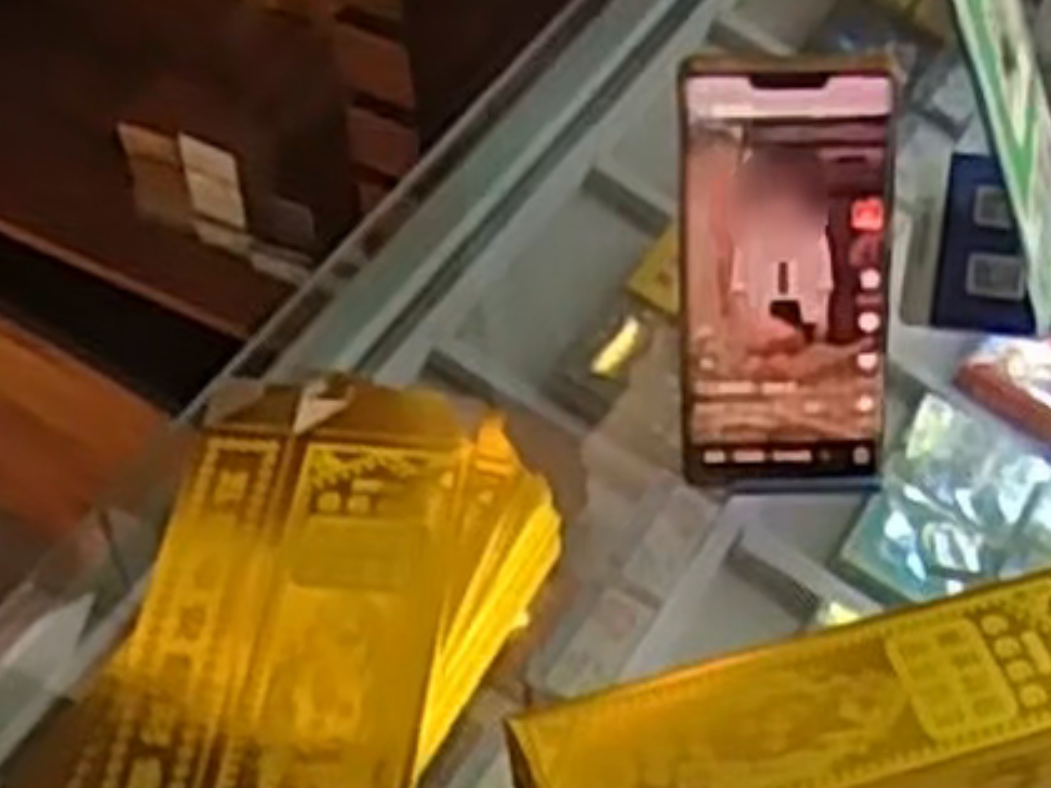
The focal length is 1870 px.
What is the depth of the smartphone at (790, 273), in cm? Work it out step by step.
Edges: (790, 58), (790, 491)
True span across the view ≈ 15.4 cm
Span in pixels = 491 − 58 = 433 px
Depth = focal length × true span / span in pixels = 1870 × 15.4 / 433 = 66.5 cm
